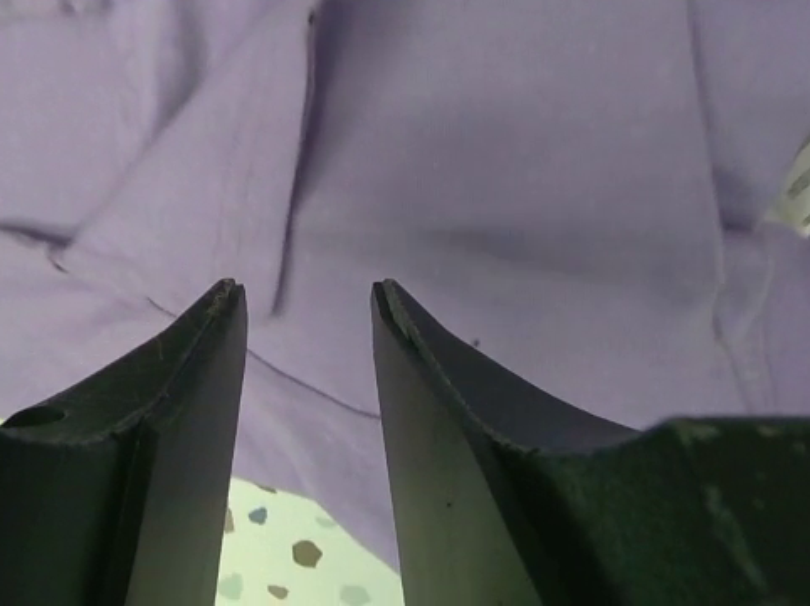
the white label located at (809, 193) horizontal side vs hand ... Right
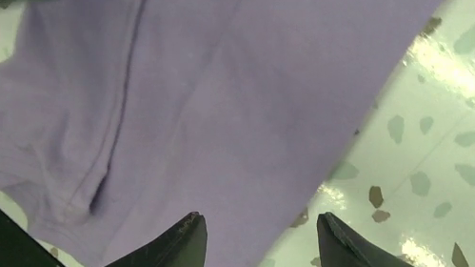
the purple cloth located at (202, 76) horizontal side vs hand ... Left
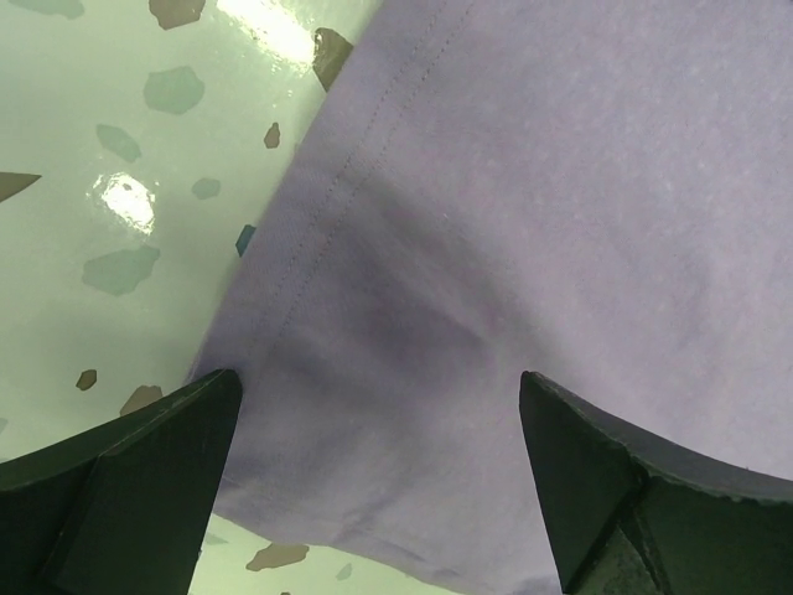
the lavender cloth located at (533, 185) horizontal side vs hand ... Right
